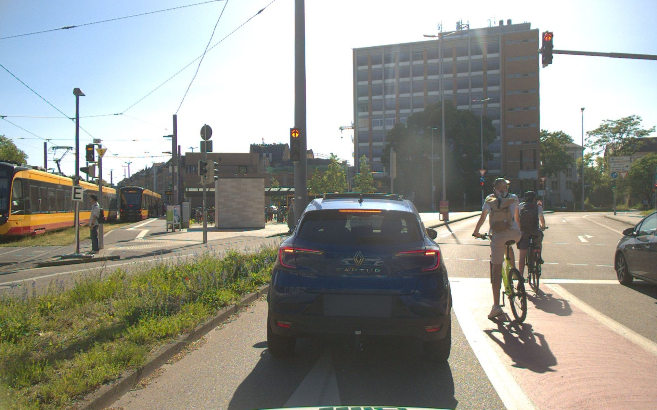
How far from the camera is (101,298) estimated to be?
7551mm

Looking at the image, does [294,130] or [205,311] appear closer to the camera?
[205,311]

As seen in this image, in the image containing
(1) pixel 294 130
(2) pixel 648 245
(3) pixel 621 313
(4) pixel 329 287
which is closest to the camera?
(4) pixel 329 287

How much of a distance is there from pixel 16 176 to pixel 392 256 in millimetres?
24360

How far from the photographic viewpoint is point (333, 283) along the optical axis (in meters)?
4.96

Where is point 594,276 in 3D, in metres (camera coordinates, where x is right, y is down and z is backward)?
(5.47, 1.50, -11.61)

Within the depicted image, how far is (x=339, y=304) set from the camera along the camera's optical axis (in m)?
4.98

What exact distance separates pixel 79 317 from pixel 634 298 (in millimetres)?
8319

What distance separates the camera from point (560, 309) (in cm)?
806

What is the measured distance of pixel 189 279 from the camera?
8079 mm

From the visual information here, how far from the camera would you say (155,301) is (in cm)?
634

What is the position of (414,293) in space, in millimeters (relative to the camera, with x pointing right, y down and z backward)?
(718, 779, -4917)

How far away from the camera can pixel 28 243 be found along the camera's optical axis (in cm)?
2391

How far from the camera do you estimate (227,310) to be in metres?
7.25

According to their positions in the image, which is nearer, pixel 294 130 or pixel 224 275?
pixel 224 275

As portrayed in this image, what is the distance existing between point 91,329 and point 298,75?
9634 mm

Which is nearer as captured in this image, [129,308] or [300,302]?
[300,302]

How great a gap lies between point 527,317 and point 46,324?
18.2 ft

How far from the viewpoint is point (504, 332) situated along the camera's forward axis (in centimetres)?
673

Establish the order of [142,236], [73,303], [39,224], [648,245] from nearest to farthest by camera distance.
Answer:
[73,303] → [648,245] → [142,236] → [39,224]

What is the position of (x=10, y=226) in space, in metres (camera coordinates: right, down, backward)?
(-13.93, 1.03, -23.78)

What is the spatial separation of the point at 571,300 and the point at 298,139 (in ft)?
25.1

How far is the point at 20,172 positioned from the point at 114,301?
20.8 m
